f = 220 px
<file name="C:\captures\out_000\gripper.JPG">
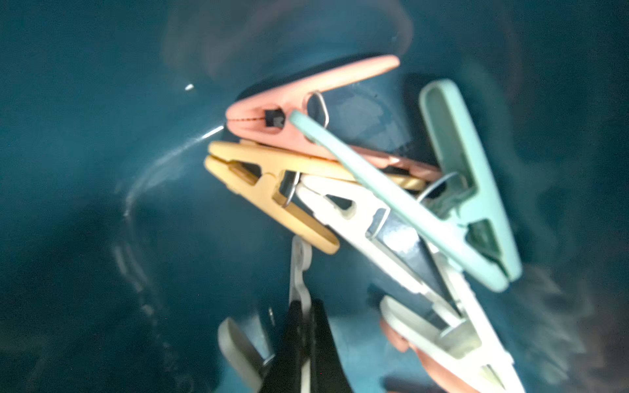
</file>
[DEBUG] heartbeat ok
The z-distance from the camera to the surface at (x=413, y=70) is 7 cm.
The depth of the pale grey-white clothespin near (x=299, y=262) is 9 cm.
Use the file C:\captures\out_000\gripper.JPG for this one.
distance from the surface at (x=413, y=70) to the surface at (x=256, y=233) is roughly 8 cm
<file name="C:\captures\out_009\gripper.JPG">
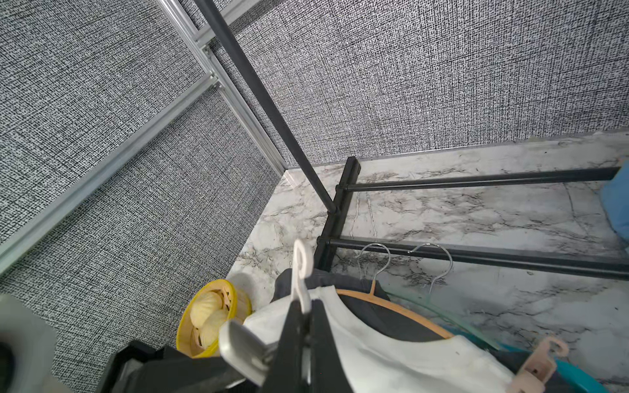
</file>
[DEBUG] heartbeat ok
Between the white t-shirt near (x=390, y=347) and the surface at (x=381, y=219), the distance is 30 cm.
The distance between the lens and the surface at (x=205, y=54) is 65 cm.
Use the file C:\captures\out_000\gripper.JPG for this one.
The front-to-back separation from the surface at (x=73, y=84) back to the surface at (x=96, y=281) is 3 cm.
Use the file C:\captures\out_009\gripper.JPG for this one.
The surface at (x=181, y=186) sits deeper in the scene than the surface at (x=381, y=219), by 9 cm.
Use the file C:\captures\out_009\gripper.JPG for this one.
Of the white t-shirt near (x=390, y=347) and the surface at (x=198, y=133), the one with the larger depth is the surface at (x=198, y=133).
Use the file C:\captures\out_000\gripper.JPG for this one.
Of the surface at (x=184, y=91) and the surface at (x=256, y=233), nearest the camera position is the surface at (x=184, y=91).
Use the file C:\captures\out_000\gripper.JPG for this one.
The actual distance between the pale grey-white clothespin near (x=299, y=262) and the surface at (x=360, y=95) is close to 7 cm.
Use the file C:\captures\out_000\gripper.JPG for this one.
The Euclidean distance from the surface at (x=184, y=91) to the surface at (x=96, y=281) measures 8 cm.
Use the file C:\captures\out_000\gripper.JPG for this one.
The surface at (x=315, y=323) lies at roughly 8 cm from the camera.
